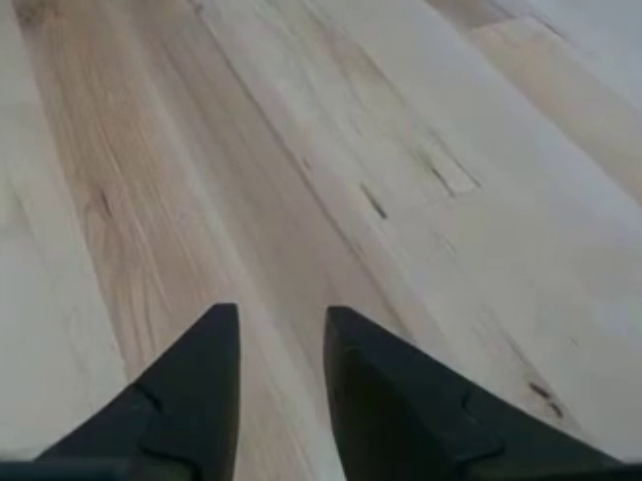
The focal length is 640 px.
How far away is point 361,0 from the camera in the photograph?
0.938 feet

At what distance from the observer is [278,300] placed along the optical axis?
0.608 ft

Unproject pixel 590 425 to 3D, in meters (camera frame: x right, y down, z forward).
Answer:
(0.067, 0.047, 0.175)

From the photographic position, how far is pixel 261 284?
0.615 feet

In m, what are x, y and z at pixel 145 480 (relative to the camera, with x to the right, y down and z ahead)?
(-0.011, 0.015, 0.038)

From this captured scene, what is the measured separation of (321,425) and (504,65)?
0.559 feet

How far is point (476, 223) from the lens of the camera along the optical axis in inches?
8.34

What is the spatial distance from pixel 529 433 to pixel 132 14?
250 millimetres

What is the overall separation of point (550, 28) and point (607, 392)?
167 millimetres

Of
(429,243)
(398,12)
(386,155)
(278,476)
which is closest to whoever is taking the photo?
(278,476)

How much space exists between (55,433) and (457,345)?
0.358 feet

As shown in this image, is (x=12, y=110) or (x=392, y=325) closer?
(x=392, y=325)

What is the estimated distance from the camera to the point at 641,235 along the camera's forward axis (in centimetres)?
21.6

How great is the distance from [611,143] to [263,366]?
15.2cm

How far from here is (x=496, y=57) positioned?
0.268 metres

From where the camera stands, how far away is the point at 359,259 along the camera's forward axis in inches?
7.80

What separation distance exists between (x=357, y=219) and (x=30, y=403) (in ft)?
0.365

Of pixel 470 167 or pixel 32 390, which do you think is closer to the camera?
pixel 32 390

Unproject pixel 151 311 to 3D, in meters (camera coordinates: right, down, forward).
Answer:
(-0.048, 0.020, 0.177)

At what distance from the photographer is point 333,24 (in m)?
0.272

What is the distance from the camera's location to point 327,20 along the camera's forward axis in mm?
274

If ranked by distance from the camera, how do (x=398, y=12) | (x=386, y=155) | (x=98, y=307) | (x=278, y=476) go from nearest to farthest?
(x=278, y=476) → (x=98, y=307) → (x=386, y=155) → (x=398, y=12)
